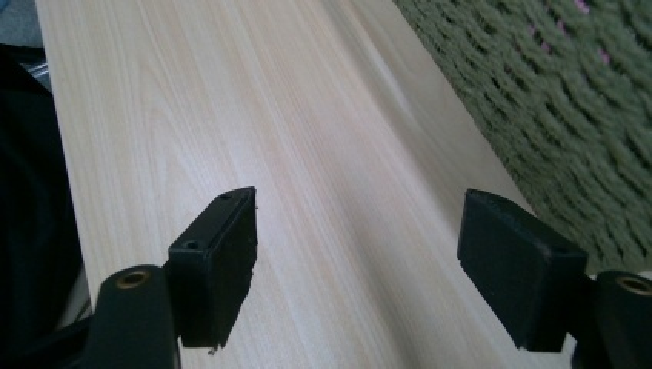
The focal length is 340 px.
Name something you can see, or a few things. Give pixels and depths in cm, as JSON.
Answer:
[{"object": "basket wall", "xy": [569, 114], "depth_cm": 12.2}]

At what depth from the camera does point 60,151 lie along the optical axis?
313 mm

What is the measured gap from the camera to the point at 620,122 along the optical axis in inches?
4.12

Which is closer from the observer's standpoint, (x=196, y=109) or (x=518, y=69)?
(x=518, y=69)

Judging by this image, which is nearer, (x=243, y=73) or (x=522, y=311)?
(x=522, y=311)

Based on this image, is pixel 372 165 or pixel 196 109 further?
pixel 196 109

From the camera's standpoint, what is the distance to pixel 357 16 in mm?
224

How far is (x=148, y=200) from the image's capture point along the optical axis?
0.206 m

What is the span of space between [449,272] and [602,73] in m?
0.106

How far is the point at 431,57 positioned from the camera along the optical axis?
0.206 metres

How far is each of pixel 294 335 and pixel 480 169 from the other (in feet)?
0.435

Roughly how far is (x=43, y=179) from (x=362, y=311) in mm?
303

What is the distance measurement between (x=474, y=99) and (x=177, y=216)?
182 millimetres

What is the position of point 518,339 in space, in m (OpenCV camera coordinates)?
(0.043, 0.034, 0.073)

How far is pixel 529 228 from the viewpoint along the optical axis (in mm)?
74

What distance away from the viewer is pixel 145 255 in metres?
0.196

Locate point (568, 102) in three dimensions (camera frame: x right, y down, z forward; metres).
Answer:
(0.088, -0.030, 0.121)

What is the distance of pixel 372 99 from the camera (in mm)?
204
